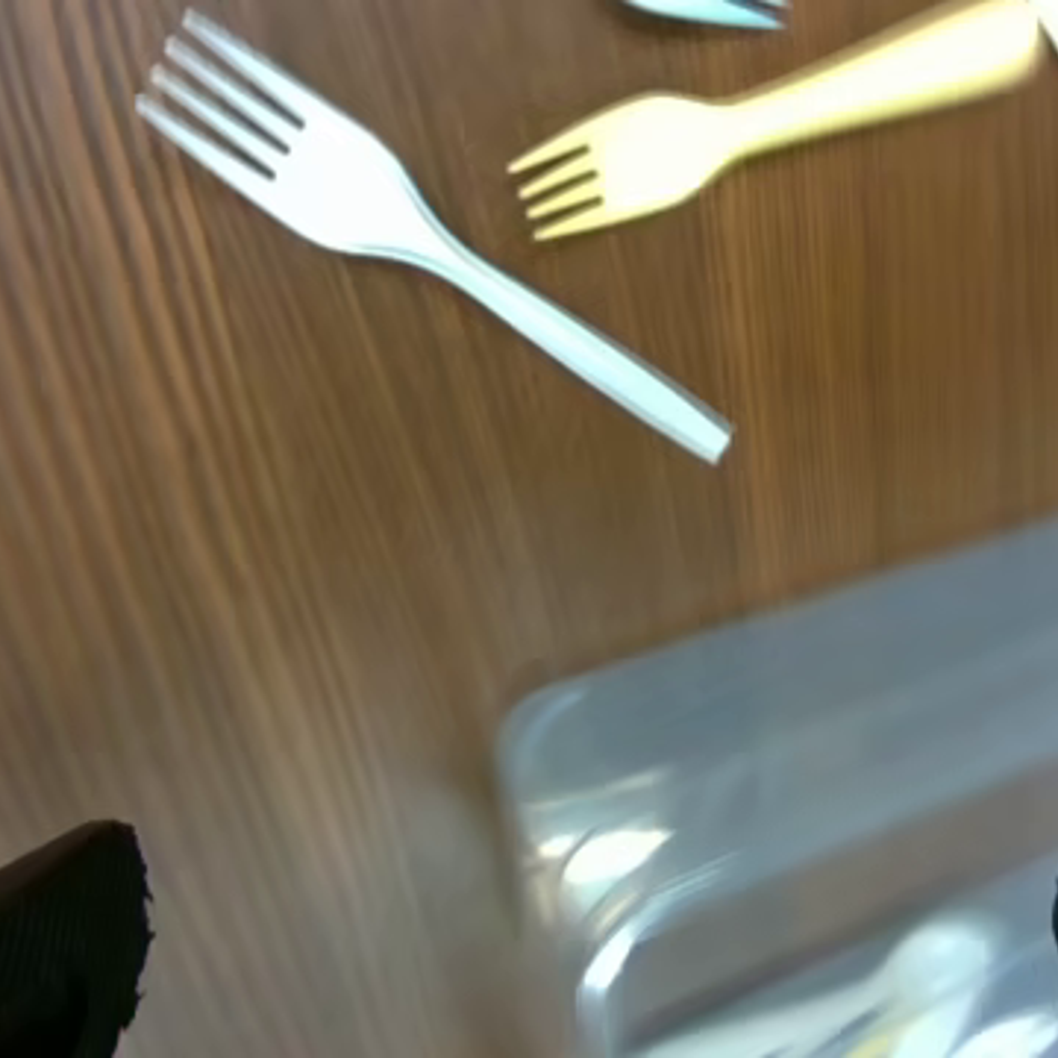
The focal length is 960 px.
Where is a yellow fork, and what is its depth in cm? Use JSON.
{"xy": [659, 142], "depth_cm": 23.3}
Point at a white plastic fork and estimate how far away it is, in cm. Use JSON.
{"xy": [295, 157], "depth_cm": 20.7}
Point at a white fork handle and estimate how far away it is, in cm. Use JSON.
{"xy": [621, 377], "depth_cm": 25.5}
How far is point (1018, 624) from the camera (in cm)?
35.3
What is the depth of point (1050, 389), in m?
0.320
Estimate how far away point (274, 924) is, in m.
0.271
